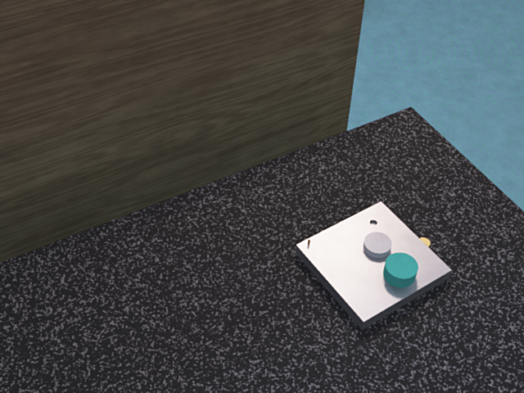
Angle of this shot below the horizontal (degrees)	47
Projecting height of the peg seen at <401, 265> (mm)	24
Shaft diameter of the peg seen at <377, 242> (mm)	46
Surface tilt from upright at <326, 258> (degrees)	90
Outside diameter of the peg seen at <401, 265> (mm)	52
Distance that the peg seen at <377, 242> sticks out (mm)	12
